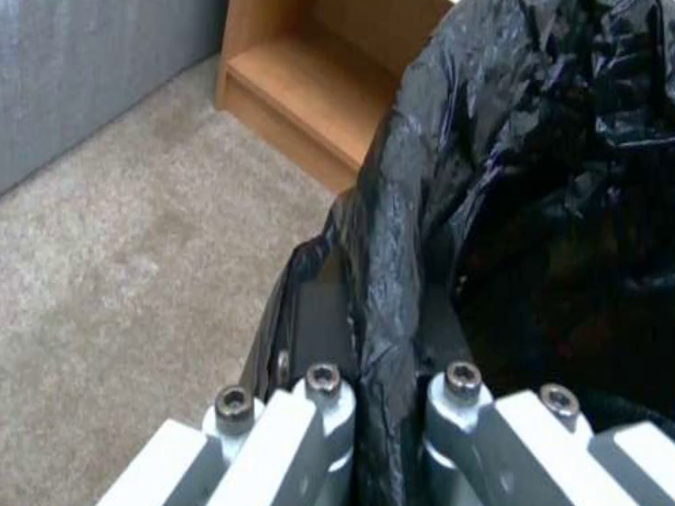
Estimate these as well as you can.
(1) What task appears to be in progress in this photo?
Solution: The gripper appears to be grasping the edge of a black plastic bag, perhaps to handle a bin liner.
(2) Guess how far the surface at <398, 55> is from the lens. Reply in plain English.
Solution: About 88.2 centimetres from the camera.
(3) Estimate, in the real 3D scene, the distance from the crinkled bag at <579, 176> to the surface at <251, 282>. Reply in plain English.
Solution: About 43.3 centimetres, straight-line.
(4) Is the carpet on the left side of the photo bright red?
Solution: No, the carpet is beige.
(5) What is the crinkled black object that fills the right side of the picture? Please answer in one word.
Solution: Bag
